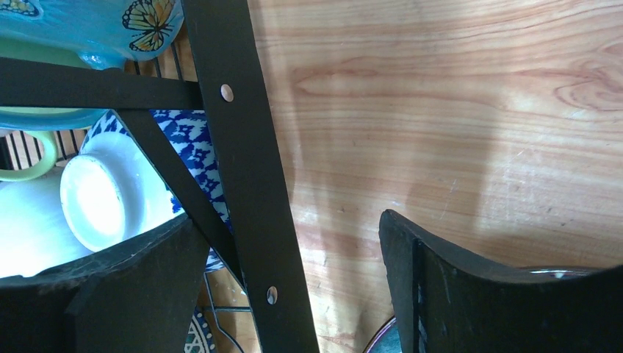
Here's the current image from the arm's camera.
If the rack bar @ (x=250, y=184) and the butterfly mug @ (x=110, y=22) swapped places, which way would the rack bar @ (x=250, y=184) have to move across the image, left or right?
left
Would it be incorrect to say the green mug @ (x=49, y=151) sits farther from the lens than the rack bar @ (x=250, y=184)?
no
Suppose someone stood far beyond both objects, looking straight back toward the camera. Which would be farther from them, the rack bar @ (x=250, y=184) or the green mug @ (x=49, y=151)?
the rack bar
If you subtract the horizontal image position of the butterfly mug @ (x=110, y=22) from that of the rack bar @ (x=250, y=184), measured from the left edge, is the result positive?
yes
